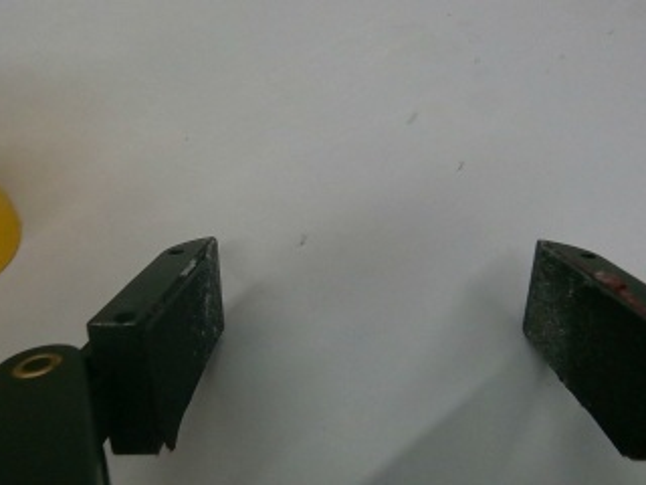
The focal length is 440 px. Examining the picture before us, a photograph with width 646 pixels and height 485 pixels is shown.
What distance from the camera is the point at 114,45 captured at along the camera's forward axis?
6.04 inches

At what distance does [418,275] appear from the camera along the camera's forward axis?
10.9cm

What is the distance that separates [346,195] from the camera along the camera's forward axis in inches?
4.79

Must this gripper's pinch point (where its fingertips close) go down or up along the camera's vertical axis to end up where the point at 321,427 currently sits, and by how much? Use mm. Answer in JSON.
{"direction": "down", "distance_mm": 32}

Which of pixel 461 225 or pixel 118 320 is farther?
pixel 461 225

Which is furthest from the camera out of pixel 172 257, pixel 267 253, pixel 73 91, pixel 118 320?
pixel 73 91

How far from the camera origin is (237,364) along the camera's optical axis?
99 millimetres

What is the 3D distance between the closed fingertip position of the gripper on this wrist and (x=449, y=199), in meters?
0.03

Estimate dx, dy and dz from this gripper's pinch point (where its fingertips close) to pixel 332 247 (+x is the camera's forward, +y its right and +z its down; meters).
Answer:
(0.000, -0.009, -0.006)

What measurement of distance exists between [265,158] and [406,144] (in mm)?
42

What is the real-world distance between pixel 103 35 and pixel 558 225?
0.16m

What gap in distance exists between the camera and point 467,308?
0.10 m

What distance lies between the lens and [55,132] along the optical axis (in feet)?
0.44

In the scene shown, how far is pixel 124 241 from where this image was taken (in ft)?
0.38

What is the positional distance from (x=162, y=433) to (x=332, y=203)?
0.07 meters

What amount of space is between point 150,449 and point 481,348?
72 millimetres

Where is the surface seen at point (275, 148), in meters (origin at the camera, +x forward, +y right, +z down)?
(0.130, -0.014, -0.028)

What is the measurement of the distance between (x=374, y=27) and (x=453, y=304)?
0.11 m

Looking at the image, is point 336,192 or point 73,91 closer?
point 336,192

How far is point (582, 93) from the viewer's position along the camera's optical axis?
0.459 feet

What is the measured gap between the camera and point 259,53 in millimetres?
151

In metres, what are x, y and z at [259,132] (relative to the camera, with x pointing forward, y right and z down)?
(0.133, -0.019, -0.033)

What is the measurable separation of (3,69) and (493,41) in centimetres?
16.8

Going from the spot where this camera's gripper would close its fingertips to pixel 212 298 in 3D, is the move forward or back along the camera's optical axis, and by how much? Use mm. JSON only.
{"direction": "back", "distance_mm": 26}

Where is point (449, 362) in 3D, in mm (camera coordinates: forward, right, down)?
(99, 29, 27)

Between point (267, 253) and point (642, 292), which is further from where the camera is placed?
point (267, 253)

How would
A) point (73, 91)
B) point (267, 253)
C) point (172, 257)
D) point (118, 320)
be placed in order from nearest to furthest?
point (118, 320) → point (172, 257) → point (267, 253) → point (73, 91)
